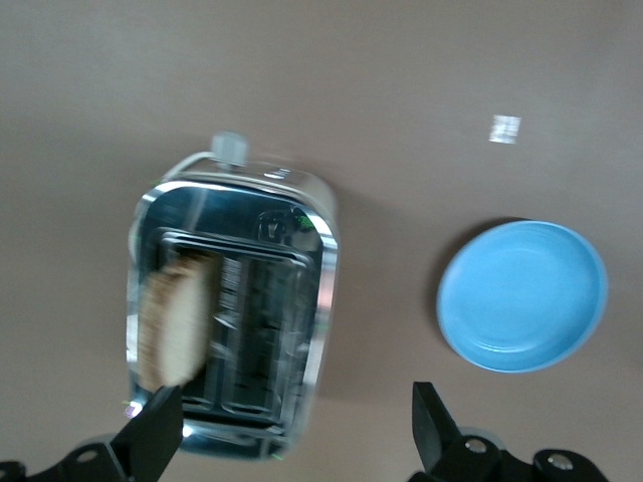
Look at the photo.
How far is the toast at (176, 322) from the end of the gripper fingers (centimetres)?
Something like 14.9 cm.

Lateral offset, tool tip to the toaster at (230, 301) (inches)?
Best guess: 2.5 in to the left.

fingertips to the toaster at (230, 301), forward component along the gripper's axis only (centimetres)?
13.9 cm along the approach axis.

